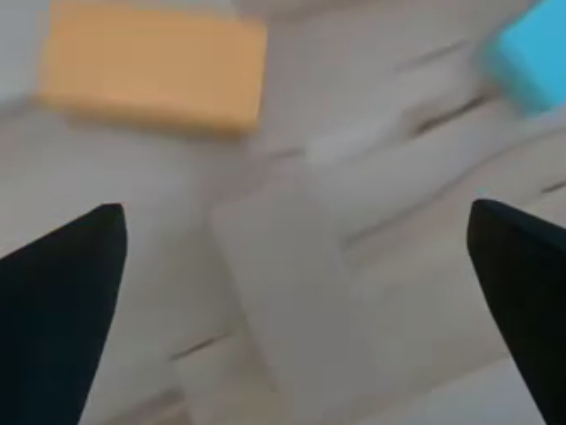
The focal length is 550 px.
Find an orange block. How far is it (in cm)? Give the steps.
Position in the image: (147, 65)
Opposite edges: (45, 50), (261, 80)
Size in the image = sqrt((261 - 45)^2 + (80 - 50)^2) = 218 px
Real size: about 6.0 cm
Distance = focal length * real size / size in the image = 550 * 6.0 / 218 = 15.1 cm
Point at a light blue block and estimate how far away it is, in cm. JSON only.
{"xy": [553, 52], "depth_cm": 18.1}
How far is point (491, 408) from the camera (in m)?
0.179
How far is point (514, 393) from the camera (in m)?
0.180
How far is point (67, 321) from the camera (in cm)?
8.0
